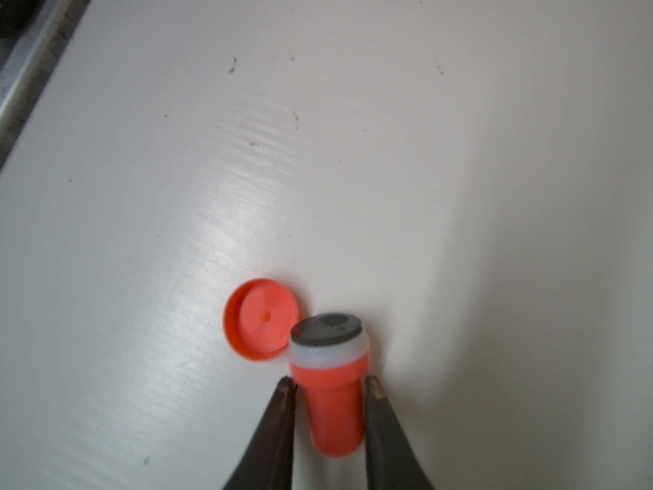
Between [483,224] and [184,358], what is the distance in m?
0.119

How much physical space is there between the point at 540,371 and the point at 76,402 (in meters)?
0.166

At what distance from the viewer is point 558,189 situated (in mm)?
103

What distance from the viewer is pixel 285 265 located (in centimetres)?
10.2

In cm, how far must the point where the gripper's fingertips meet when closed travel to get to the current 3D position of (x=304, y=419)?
1.3

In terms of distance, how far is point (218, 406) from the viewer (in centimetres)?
9.9

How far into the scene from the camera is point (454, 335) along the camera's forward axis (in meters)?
0.099

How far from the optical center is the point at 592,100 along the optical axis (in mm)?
105

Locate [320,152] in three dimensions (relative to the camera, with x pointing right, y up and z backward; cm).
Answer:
(-0.2, 3.3, -10.6)

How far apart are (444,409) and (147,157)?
0.141 metres

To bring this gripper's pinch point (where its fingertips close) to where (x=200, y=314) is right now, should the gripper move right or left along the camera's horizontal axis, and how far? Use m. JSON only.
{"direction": "left", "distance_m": 0.048}

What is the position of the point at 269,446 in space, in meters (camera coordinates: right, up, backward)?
(-0.014, -0.047, -0.070)

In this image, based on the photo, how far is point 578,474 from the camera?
9.4 cm

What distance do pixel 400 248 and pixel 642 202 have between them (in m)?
0.093

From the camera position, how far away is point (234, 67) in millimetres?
110

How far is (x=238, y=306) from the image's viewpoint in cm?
9.9

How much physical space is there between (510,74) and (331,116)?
73 millimetres

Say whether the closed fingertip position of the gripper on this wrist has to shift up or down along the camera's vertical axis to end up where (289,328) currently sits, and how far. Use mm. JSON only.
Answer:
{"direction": "up", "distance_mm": 22}

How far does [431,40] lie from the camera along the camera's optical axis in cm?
10.9

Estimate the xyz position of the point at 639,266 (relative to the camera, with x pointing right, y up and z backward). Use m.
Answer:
(0.116, -0.007, -0.100)

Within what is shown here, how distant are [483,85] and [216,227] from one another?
0.116 metres

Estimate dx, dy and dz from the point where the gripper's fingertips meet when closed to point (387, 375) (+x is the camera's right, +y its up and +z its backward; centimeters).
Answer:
(2.0, 0.6, -0.2)
